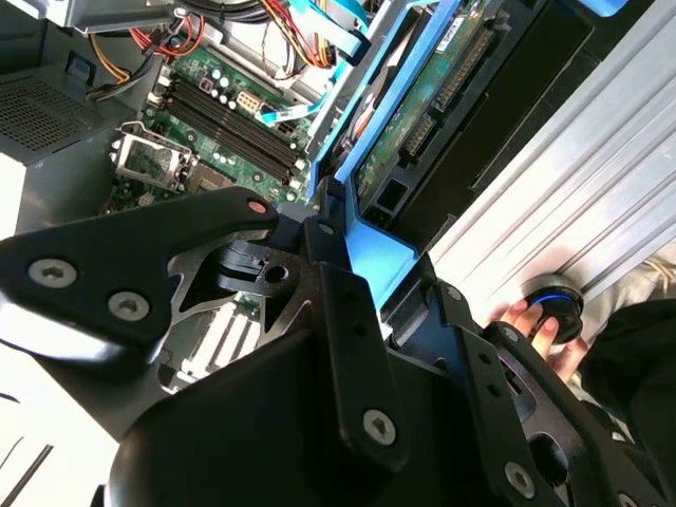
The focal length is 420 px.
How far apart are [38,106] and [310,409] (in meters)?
0.389

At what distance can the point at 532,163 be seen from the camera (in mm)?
407

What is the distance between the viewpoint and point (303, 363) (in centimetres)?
7.8

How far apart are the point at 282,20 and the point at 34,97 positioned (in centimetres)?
22.2

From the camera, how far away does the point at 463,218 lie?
1.463 feet

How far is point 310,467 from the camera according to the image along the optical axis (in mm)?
61

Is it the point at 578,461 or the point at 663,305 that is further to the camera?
the point at 663,305

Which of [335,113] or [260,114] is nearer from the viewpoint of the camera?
[335,113]

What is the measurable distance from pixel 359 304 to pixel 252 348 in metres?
0.419

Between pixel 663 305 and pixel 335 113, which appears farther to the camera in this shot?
pixel 663 305

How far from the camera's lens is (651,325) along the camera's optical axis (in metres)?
0.675

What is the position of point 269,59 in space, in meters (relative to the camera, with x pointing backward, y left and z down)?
(-0.372, 0.060, -0.172)

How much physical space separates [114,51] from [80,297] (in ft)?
1.342

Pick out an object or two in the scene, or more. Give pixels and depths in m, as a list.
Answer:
- round blue-ringed knob (555, 301): 0.448 m

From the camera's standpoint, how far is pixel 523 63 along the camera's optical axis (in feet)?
0.347

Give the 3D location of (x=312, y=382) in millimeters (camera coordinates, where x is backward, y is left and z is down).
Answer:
(-75, 4, 24)

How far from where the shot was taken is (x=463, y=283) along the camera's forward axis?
1.600 ft

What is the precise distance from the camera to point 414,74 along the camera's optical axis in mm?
136
